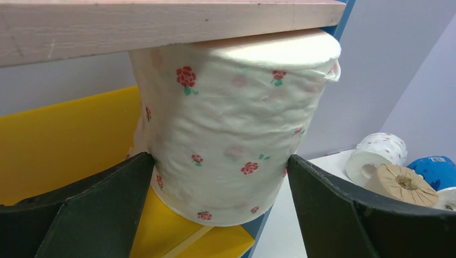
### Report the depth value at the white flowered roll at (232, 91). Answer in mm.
I'd say 92 mm.

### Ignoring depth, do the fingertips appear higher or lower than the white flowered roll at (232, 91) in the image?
In the image, the fingertips appear lower than the white flowered roll at (232, 91).

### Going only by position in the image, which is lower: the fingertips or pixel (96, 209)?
In the image, pixel (96, 209) appears lower than the fingertips.

